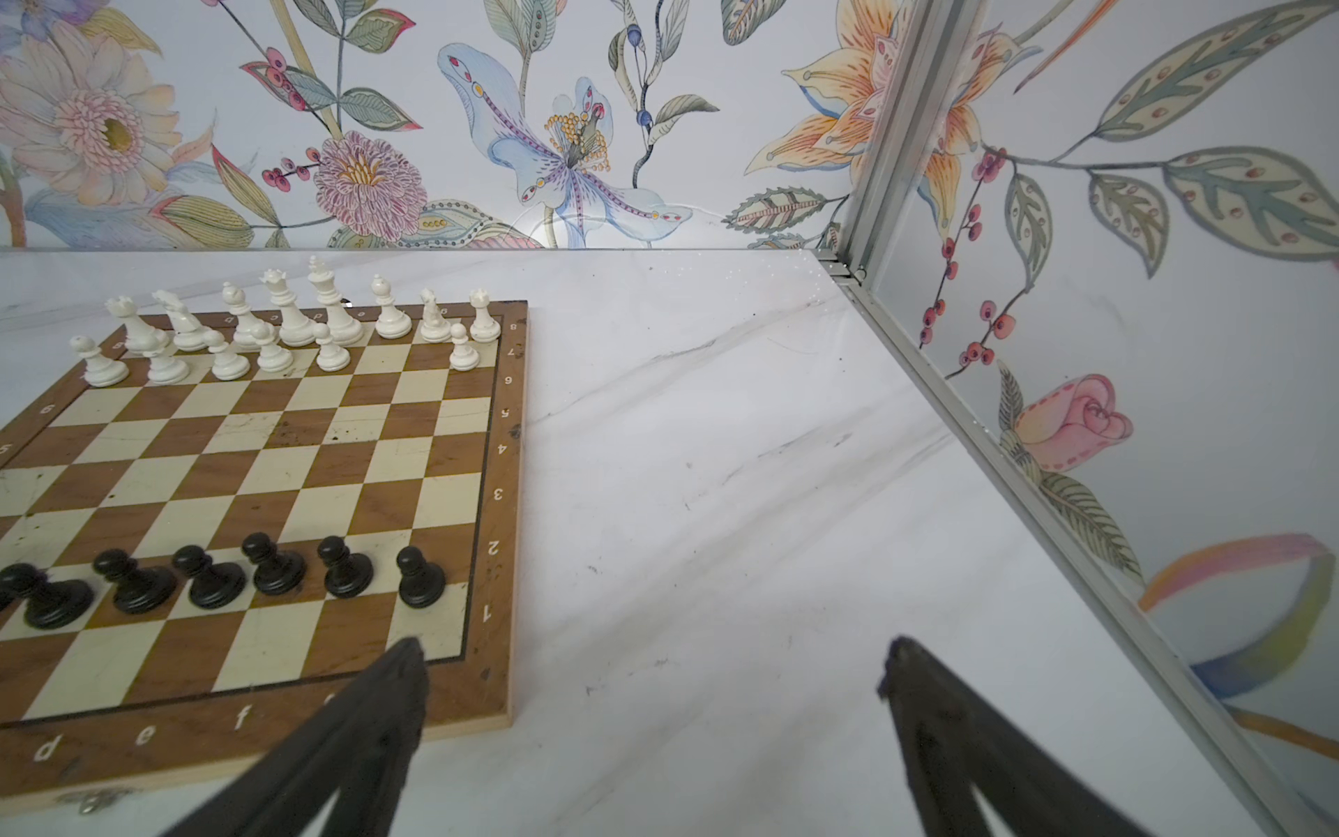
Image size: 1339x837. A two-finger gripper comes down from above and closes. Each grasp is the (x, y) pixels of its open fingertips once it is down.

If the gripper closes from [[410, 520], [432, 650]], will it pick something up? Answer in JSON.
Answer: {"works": true}

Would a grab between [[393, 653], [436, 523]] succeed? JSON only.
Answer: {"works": true}

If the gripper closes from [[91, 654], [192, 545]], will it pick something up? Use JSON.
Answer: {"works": false, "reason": "slips"}

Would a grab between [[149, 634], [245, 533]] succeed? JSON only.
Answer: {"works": true}

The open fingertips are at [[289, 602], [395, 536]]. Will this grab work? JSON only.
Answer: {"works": true}

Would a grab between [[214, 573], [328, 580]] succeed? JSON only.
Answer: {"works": false, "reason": "blocked"}

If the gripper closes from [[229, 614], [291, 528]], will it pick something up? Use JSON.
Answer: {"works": true}

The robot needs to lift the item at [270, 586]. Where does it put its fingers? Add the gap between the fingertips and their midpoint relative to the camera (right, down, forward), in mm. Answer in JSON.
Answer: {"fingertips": [[227, 636], [300, 515]], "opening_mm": 46, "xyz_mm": [-144, 61, 176]}

